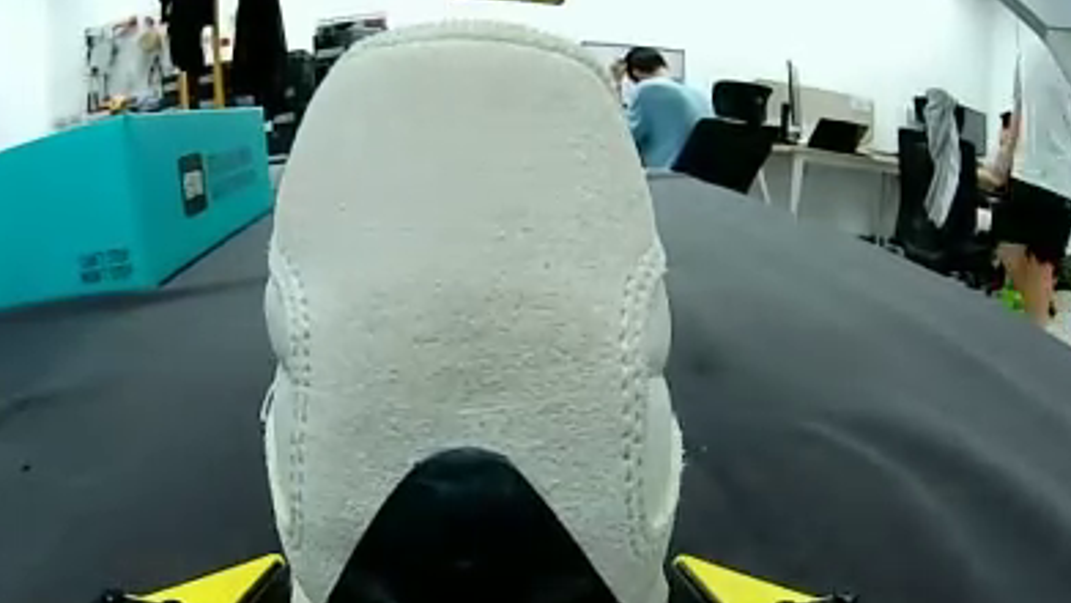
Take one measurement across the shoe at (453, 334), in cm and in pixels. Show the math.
True span ~ 5.7 cm
Endpoints: (268, 337), (668, 331)
Apparent span = sqrt((668 - 268)**2 + (337 - 331)**2) = 400 px
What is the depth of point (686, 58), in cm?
285.5
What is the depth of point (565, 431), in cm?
7.7
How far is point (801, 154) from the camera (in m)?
2.701
